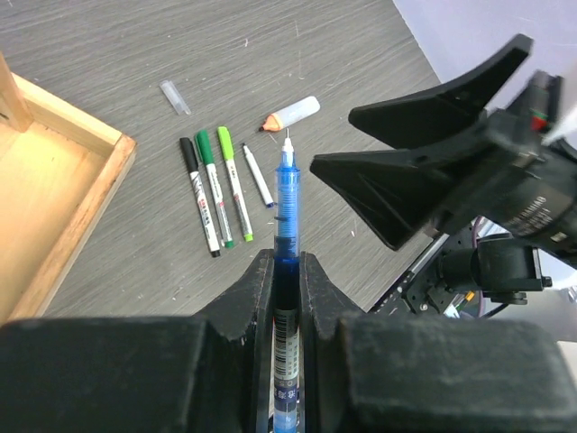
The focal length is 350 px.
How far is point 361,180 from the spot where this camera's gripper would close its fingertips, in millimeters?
93

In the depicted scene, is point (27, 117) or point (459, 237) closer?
point (27, 117)

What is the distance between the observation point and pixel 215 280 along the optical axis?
15.68 inches

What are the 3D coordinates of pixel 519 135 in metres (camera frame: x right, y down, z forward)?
(0.102, -0.036, 0.154)

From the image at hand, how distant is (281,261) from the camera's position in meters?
0.131

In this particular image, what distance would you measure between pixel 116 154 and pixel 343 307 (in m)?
0.304

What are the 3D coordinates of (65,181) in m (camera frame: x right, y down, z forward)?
(-0.219, -0.036, 0.344)

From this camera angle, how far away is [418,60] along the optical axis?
0.634 m

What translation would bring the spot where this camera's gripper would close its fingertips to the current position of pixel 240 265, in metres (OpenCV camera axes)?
(-0.054, 0.039, 0.264)

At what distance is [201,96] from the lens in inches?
17.01

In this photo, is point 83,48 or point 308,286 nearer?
point 308,286

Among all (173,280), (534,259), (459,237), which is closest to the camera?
(173,280)

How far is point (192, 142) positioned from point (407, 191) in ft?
0.922

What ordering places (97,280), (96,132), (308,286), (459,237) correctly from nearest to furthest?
(308,286) < (96,132) < (97,280) < (459,237)

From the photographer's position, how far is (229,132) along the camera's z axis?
44.0 cm

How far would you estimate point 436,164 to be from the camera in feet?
0.578

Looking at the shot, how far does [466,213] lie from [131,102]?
0.362m

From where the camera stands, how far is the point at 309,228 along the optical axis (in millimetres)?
465

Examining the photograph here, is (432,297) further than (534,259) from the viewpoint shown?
Yes

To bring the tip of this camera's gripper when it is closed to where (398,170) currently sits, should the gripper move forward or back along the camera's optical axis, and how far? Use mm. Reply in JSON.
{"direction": "forward", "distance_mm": 44}

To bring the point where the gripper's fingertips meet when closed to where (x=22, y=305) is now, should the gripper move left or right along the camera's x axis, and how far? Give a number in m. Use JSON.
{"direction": "left", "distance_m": 0.207}

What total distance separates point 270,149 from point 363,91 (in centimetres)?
20.4

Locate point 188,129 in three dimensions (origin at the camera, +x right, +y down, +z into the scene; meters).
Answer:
(-0.118, -0.105, 0.417)

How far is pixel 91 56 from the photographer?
38.3 cm

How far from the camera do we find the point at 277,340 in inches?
5.30

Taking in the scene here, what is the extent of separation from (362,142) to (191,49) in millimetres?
270

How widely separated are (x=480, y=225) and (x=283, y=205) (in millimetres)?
570
